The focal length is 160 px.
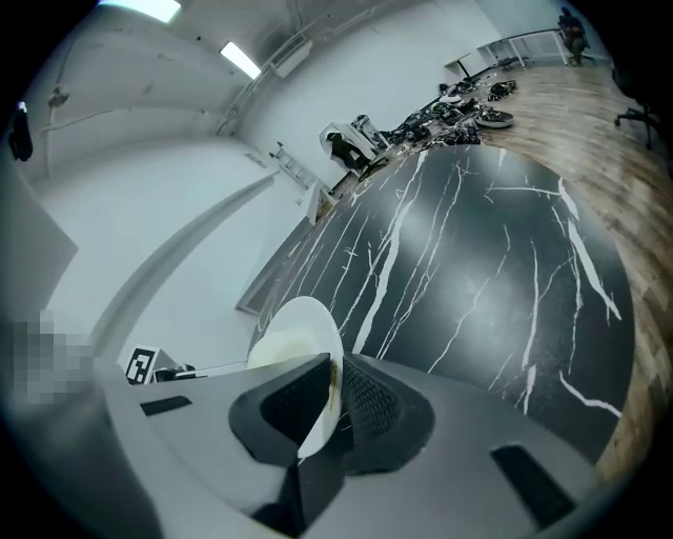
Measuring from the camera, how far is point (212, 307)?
1007 millimetres

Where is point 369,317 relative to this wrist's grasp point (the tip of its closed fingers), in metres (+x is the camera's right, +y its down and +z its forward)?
(0.046, 0.004, 0.084)

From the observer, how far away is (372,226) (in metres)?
0.30

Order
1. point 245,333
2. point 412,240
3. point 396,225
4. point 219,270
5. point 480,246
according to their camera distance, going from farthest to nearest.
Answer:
1. point 219,270
2. point 245,333
3. point 396,225
4. point 412,240
5. point 480,246

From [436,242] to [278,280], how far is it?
55.9 cm

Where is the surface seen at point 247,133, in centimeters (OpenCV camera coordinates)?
(-225.4, -344.1, 289.6)

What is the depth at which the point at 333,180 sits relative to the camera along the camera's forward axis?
12.552 feet

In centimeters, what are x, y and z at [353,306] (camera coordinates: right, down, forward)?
(2.2, 5.1, 22.3)

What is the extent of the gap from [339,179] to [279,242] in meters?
3.67

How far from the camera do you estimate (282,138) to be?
3090 millimetres

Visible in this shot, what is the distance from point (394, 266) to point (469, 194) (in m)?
0.14

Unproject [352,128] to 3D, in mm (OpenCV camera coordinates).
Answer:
(200, -1939, 1737)

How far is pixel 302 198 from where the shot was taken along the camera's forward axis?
3.906 feet

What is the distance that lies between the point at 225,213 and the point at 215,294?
3.661 feet

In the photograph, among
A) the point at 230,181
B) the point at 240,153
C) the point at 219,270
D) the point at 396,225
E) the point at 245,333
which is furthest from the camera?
the point at 240,153

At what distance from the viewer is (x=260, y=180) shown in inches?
98.34

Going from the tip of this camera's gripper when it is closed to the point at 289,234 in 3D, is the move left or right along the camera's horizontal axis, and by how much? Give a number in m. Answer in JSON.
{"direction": "left", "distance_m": 0.240}

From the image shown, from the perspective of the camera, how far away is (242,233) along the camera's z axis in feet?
5.49

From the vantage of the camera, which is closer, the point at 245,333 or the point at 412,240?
the point at 412,240

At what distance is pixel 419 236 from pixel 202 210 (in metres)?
1.84

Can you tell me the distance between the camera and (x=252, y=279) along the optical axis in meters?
1.03

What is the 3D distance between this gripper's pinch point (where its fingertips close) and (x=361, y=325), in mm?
96

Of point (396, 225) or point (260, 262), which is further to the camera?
point (260, 262)

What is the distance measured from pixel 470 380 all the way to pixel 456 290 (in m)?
0.08

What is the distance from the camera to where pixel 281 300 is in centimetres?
45.9

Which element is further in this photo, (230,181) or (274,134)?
(274,134)

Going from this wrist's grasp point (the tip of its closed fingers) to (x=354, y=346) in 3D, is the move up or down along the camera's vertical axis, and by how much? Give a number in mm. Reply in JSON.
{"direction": "down", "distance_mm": 39}
